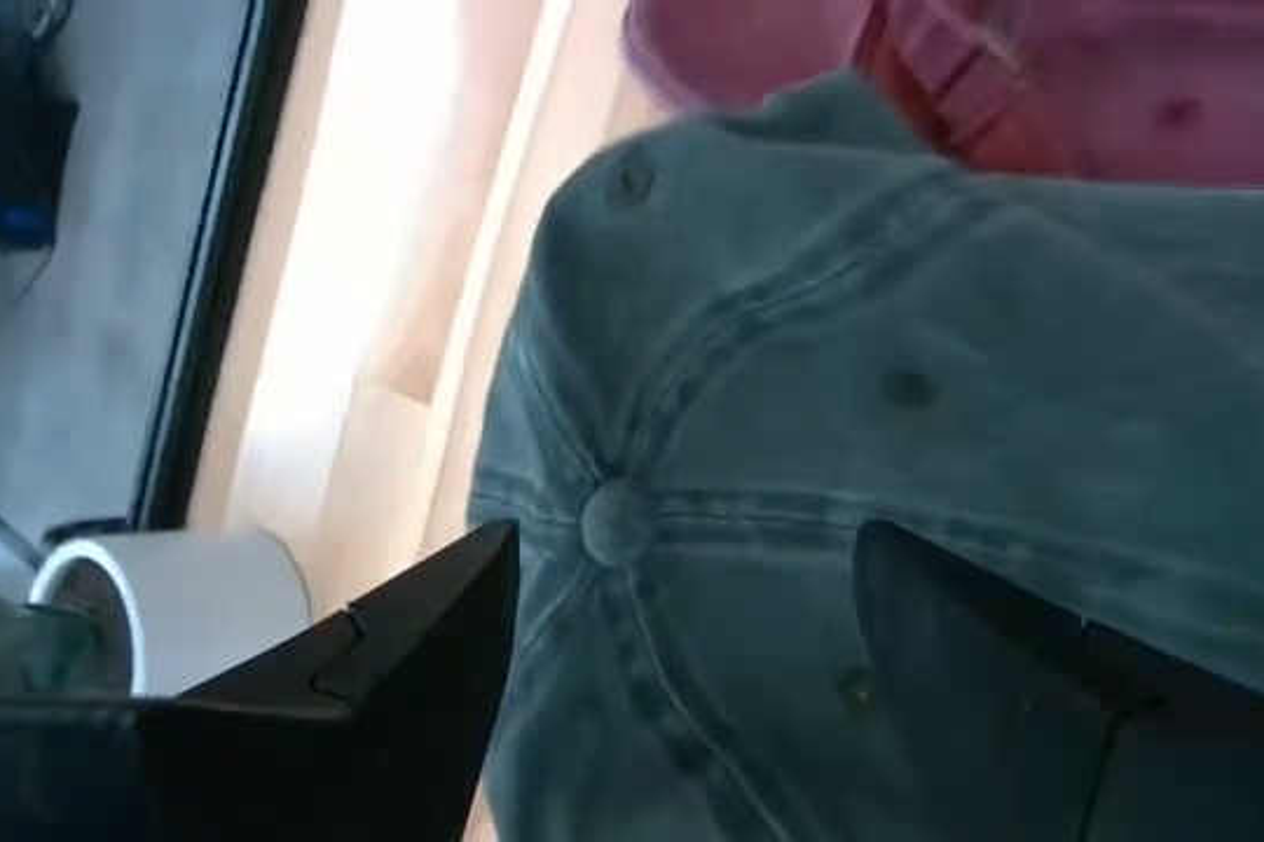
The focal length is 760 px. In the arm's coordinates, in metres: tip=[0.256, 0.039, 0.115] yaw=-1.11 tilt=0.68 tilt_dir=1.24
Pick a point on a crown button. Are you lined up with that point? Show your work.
Crown button: at (614, 520)
Spot straight below the gripper: (787, 550)
Error right in the picture ~ -0.024 m
Error up in the picture ~ 0.006 m
Picture right, in the arm's axes = (cos(yaw), sin(yaw)) = (cos(-1.11), sin(-1.11)) = (0.445, -0.896)
Picture up, in the arm's axes = (-sin(yaw), cos(yaw)) = (0.896, 0.445)
Move = error right * picture right + error up * picture up = -0.024 * (0.445, -0.896) + 0.006 * (0.896, 0.445) = (-0.005, 0.024) m
Goal = tip + move = (0.256, 0.039) + (-0.005, 0.024) = (0.251, 0.063) m
Distance to move = sqrt((-0.005)**2 + 0.024**2) = 0.025 m
Lined up (within 0.02 m)? 0.025 >= 0.02, so no
